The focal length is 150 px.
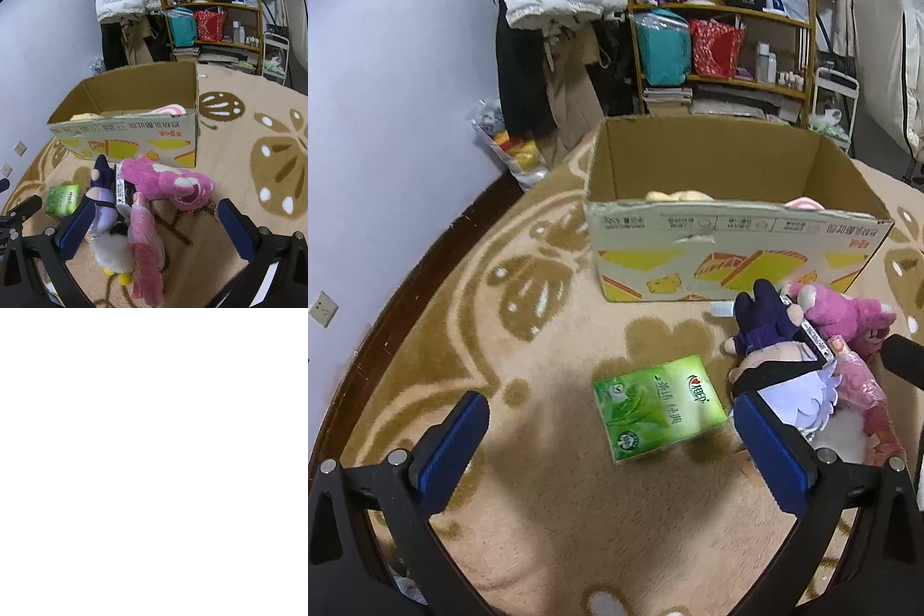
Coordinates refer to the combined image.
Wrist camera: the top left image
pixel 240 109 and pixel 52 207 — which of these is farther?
pixel 240 109

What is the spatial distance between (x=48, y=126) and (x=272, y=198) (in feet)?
1.231

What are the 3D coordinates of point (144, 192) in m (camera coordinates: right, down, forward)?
(-0.012, 0.047, 0.172)

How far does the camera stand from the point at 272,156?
0.642ft

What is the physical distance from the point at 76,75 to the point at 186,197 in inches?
49.75

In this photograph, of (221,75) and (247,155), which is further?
(221,75)

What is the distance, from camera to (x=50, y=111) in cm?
91.3

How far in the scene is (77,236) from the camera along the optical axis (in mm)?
70

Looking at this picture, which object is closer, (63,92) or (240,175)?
(240,175)

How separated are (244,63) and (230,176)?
111.5 centimetres

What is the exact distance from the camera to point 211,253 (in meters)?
0.143

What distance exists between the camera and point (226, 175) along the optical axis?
0.664ft

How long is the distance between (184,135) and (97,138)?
0.408 ft

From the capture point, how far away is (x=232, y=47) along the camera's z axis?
2.509 feet

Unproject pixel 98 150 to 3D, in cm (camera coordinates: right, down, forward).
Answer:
(-9.5, -0.6, 23.9)

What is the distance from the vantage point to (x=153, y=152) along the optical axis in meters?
0.207

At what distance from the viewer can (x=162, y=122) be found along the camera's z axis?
153 mm
